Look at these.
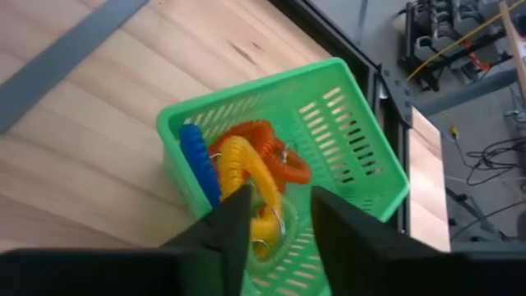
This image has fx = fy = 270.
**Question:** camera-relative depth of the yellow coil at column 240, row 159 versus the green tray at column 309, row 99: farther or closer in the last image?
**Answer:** Closer

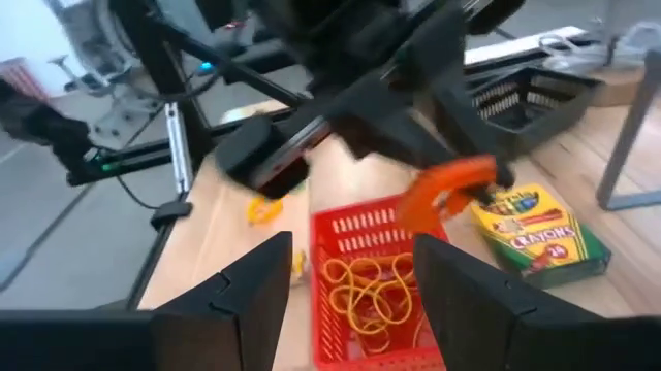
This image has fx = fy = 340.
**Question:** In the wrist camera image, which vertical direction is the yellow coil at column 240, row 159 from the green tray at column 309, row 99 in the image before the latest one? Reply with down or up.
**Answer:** Down

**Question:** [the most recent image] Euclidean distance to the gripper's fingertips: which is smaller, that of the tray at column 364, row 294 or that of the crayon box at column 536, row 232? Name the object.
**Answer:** The tray

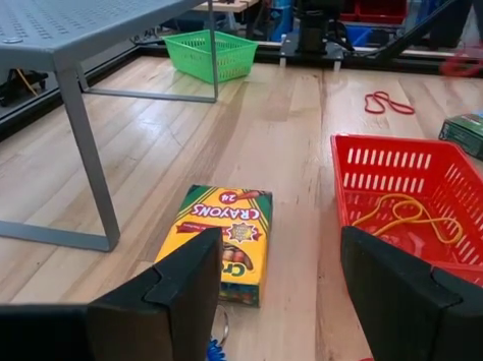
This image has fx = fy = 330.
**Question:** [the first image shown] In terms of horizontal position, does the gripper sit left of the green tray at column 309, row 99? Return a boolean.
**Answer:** True

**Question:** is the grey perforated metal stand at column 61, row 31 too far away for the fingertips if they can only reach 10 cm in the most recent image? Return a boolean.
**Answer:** True

